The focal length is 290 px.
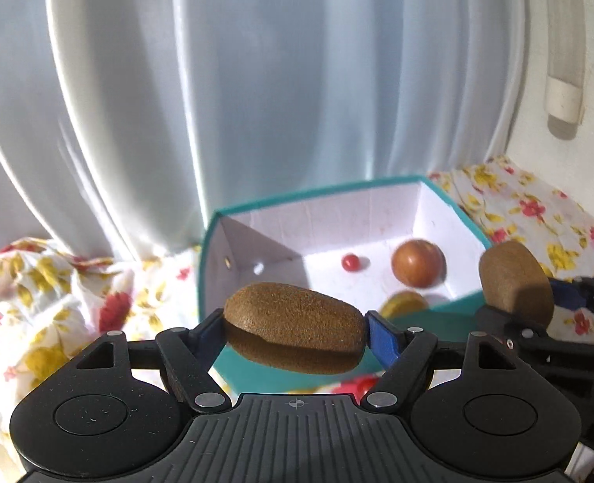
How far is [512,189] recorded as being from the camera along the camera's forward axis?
1.649 feet

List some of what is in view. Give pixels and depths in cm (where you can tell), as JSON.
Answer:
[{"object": "yellow fruit", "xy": [403, 302], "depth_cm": 26.8}, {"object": "brown kiwi", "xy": [295, 326], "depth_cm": 12.2}, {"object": "teal box", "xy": [212, 260], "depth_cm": 32.8}, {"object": "reddish-brown round fruit", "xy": [417, 262], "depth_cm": 33.3}, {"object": "white wall fitting", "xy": [564, 100]}, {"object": "white curtain", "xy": [255, 104], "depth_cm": 37.1}]

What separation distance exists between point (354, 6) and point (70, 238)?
0.59 meters

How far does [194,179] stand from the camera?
0.41 m

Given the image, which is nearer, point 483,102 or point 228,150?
point 228,150

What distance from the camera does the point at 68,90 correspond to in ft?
0.79

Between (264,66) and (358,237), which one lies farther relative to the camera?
(358,237)

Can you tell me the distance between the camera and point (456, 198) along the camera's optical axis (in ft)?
1.62

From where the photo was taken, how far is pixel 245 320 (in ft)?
0.41

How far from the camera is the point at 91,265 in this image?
1.398ft

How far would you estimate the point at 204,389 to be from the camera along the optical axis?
2.51 inches

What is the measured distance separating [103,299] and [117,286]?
0.140 feet

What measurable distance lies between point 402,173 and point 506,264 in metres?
0.43

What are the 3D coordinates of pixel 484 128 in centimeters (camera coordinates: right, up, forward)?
(43.0, 26.1, 53.3)

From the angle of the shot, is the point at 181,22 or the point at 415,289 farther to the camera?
the point at 415,289

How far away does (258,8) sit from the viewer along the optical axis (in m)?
0.29

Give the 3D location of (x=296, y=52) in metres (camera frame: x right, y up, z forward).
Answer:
(0.000, 0.262, 0.346)

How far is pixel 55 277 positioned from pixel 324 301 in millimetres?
467
